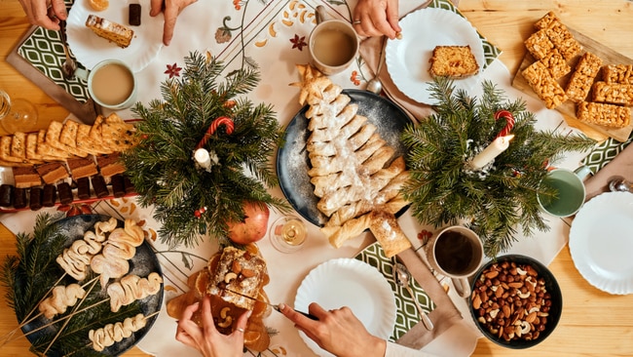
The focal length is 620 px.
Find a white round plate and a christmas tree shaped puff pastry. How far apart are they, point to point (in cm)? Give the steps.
White round plate: at (423, 48), depth ≈ 114.3 cm
Christmas tree shaped puff pastry: at (351, 166), depth ≈ 109.6 cm
Offset in the image plane ≈ 25.7 cm
Depth offset = 114.3 - 109.6 = 4.7 cm
Distance = √(offset in the image plane² + depth offset²) = √(25.7² + 4.7²) = 26.1 cm
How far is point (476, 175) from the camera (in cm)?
96.0
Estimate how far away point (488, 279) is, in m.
1.09
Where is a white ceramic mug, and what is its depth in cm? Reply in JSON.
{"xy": [456, 256], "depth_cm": 108.2}
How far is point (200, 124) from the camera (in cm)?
93.4
